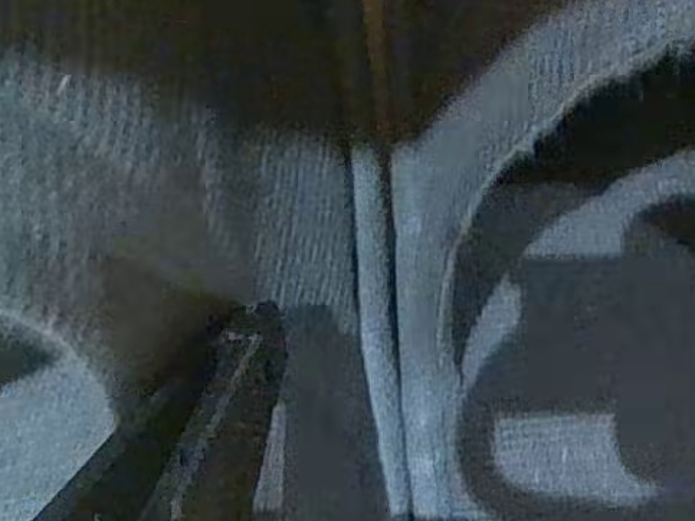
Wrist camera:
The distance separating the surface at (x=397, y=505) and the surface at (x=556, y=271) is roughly 4.3 centimetres.
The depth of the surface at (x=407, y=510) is 11.6 centimetres.
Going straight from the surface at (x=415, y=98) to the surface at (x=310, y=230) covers 2.7 centimetres.
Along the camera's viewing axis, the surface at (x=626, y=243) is 13.5 centimetres out.
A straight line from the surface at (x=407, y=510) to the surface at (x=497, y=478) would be 1.3 centimetres long.
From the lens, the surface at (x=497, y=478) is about 11.9 centimetres away.
